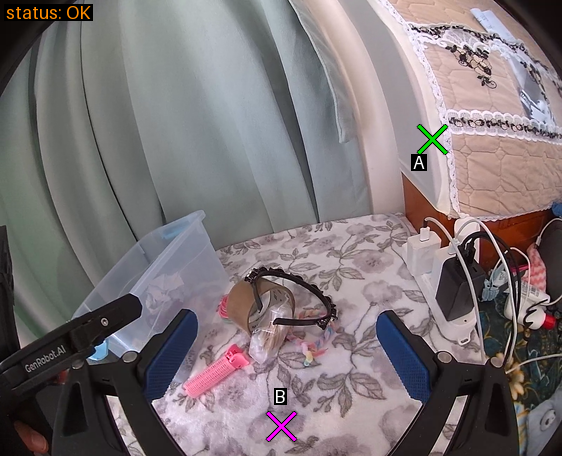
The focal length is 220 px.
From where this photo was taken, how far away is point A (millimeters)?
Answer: 216 mm
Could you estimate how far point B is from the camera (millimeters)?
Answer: 178 mm
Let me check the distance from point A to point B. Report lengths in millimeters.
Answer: 403 mm
